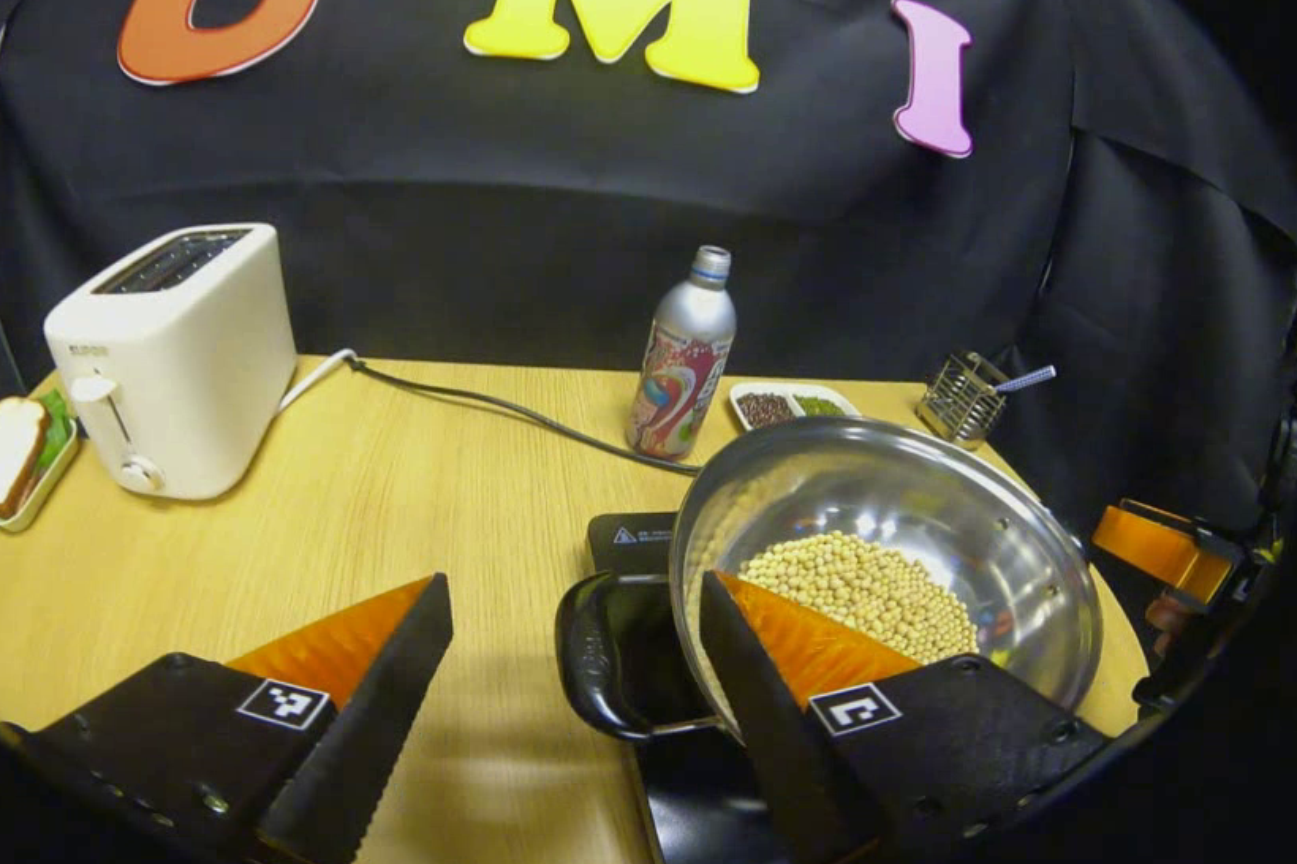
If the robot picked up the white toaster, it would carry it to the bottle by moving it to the right in the frame.
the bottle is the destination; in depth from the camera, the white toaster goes farther
